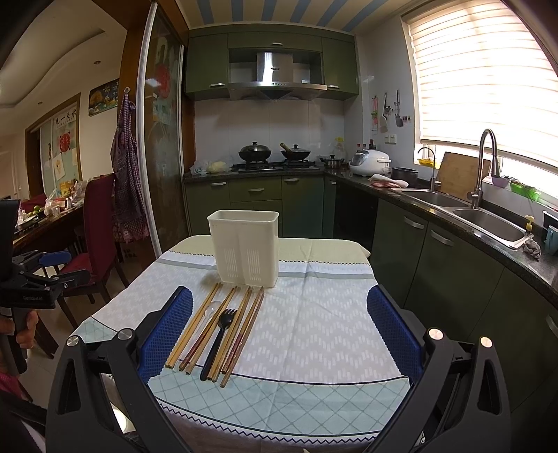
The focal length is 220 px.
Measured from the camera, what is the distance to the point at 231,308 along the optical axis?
0.406 meters

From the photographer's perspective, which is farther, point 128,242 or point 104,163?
point 104,163

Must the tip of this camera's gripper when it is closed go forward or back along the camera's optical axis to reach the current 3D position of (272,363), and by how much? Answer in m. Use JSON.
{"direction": "forward", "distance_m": 0.154}

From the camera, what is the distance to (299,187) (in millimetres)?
1940

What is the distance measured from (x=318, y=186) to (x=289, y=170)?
1.017 feet

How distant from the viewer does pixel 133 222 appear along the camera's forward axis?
4.139 feet

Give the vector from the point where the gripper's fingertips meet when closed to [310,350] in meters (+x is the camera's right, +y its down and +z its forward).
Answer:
(0.052, 0.157, 0.175)

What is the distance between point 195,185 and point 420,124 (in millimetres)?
1984

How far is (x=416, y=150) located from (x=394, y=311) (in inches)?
69.60

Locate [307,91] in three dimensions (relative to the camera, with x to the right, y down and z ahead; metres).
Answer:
(0.303, -1.367, 1.783)

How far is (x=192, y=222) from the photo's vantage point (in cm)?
193.7

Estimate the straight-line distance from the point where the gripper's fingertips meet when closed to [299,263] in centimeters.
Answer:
43.9

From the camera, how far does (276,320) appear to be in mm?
374

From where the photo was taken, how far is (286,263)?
56.4 cm

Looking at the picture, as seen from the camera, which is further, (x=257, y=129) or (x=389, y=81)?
(x=257, y=129)

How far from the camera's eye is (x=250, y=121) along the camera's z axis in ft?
7.044

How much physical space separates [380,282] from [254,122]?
6.572 ft

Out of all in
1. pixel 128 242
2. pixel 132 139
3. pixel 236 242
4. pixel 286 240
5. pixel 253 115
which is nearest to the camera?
pixel 236 242

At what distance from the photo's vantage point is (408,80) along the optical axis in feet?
3.849

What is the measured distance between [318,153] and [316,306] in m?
2.257

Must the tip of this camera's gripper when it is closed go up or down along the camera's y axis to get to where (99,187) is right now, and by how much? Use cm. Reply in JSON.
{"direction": "up", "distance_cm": 28.3}

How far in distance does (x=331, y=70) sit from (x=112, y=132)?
2683 millimetres

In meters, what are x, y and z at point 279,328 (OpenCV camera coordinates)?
(0.005, 0.174, 0.353)

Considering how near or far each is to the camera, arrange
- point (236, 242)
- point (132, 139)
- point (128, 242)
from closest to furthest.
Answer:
point (236, 242) < point (132, 139) < point (128, 242)

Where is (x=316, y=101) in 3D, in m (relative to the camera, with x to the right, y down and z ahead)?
(0.461, -1.506, 2.155)

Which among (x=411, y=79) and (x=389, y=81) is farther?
(x=389, y=81)

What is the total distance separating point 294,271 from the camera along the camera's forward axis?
527mm
